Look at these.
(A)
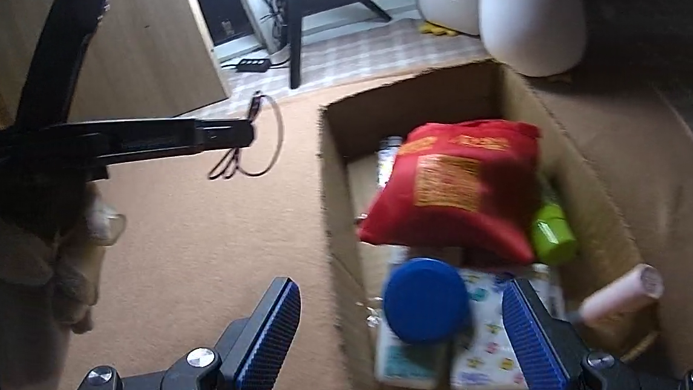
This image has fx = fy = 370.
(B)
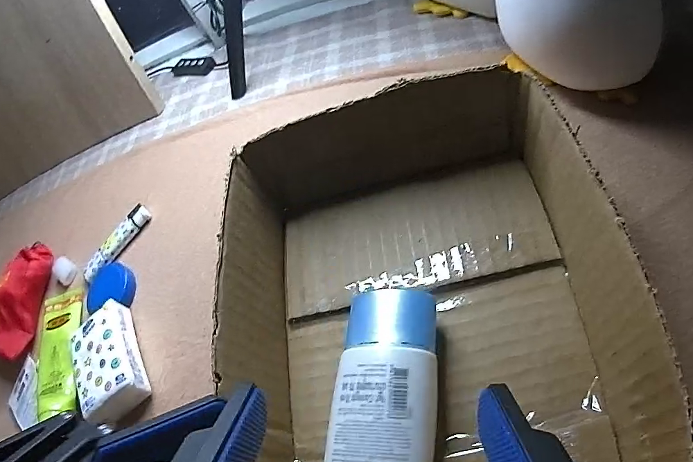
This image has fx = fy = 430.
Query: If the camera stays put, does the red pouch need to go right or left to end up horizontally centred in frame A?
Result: left
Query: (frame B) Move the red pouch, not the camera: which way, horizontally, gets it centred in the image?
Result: right
